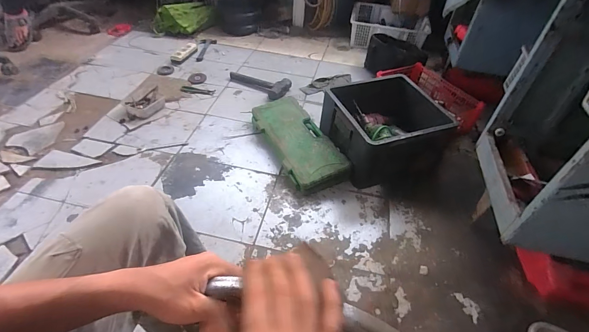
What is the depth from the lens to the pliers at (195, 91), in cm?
156.1
